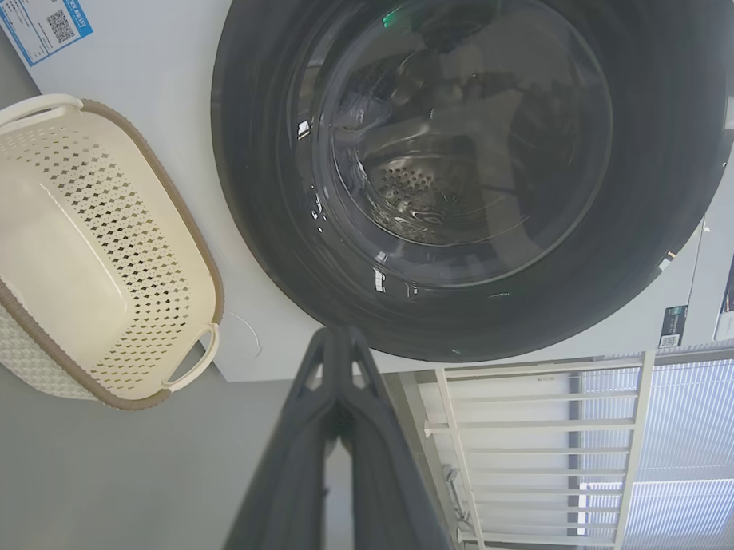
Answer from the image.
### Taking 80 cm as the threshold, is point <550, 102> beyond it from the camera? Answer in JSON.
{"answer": false}

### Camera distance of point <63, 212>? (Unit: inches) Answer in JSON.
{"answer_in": 17.1}

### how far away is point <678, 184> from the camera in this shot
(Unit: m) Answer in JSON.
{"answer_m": 0.342}

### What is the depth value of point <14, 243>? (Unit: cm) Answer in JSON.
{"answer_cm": 38.2}

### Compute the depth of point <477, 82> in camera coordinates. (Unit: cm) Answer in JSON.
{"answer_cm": 35.8}

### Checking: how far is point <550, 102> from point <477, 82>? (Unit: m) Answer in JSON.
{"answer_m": 0.068}

